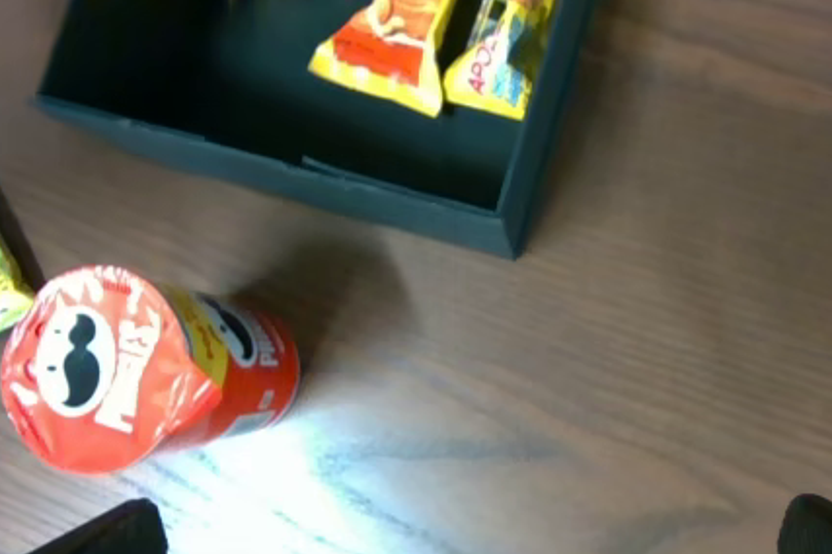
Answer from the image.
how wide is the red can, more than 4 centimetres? yes
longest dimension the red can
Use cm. 10.6 centimetres
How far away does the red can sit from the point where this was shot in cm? 21.3 centimetres
